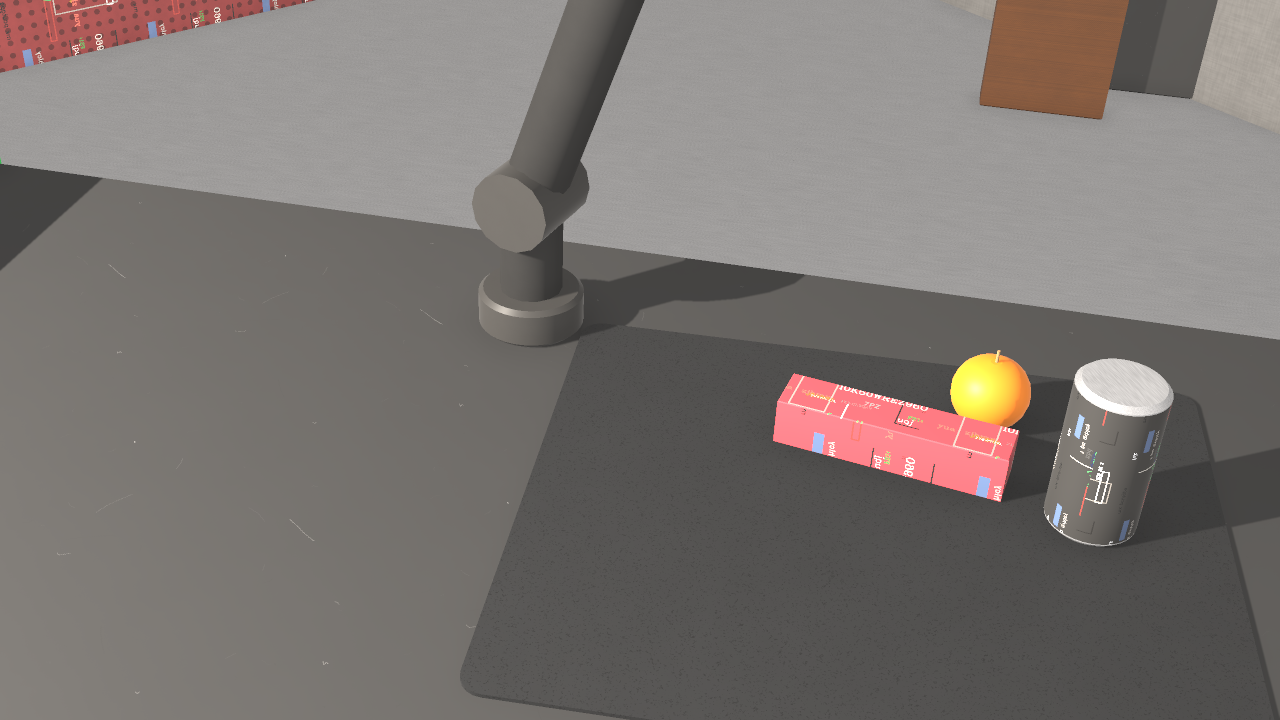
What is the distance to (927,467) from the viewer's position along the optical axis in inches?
44.62

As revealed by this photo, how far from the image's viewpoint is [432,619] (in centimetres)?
100.3

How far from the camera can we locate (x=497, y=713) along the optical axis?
93.8 centimetres

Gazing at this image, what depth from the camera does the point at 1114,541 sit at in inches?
42.58

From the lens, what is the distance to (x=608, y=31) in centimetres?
111.2

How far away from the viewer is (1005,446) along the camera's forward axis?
44.02 inches

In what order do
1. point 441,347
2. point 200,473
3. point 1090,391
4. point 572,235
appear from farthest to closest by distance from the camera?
point 572,235, point 441,347, point 200,473, point 1090,391

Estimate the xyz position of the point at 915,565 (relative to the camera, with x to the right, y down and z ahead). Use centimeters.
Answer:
(19.1, 14.3, 106.3)

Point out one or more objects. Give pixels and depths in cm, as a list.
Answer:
- can [1107, 451]: 103.9 cm

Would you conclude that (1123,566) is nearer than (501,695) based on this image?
No

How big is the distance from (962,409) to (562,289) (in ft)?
1.14

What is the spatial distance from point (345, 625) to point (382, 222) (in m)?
0.54

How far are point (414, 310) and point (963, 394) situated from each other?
0.47 m

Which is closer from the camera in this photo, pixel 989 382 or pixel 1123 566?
pixel 1123 566

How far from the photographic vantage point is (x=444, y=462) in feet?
3.75

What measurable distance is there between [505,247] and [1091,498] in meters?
0.49

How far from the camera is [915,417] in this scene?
114.4cm

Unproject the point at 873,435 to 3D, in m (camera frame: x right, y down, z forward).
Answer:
(0.174, 0.056, 1.137)
